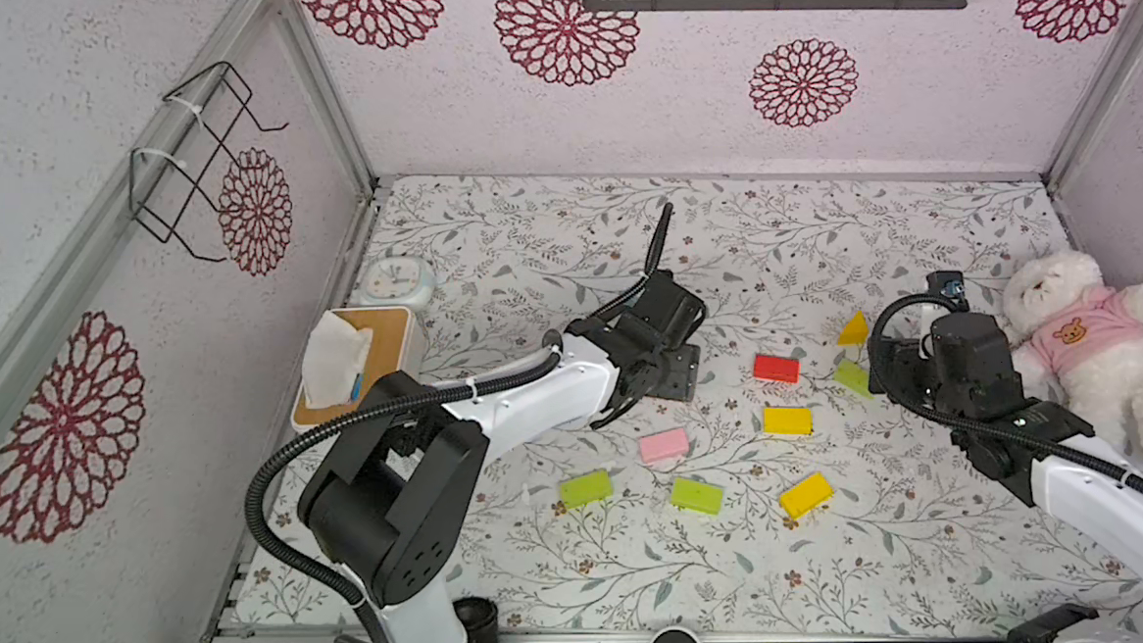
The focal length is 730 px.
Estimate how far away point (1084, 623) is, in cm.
66.2
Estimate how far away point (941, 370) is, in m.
0.685
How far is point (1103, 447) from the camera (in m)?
0.577
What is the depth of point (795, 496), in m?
0.892
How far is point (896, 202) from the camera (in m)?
1.211
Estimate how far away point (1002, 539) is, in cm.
86.3
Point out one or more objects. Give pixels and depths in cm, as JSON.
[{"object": "yellow rectangular block", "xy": [775, 420], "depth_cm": 96.5}, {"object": "pink block", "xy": [663, 444], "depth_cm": 92.9}, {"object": "yellow block", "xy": [810, 493], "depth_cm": 89.3}, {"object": "green block", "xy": [597, 485], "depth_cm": 90.4}, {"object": "green block", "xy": [687, 494], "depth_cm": 89.4}]
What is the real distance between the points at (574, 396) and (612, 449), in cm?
35.2
